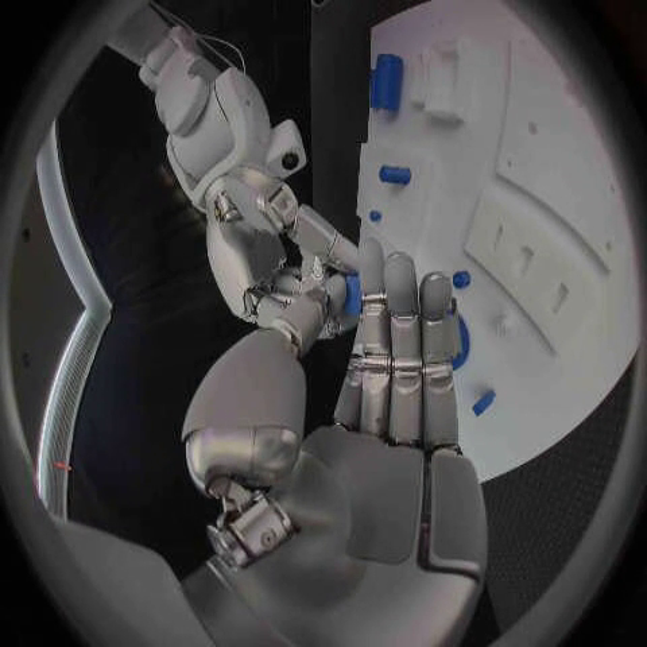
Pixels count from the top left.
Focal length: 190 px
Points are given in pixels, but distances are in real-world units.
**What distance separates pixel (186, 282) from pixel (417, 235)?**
About 155.9 cm apart.

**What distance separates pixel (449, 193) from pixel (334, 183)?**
About 35.7 cm apart.

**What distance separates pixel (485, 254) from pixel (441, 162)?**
About 9.0 cm apart.

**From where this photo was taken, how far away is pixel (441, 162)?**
The camera is 14.4 cm from pixel (441, 162).

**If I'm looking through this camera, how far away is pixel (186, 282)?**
Close to 118.7 cm.

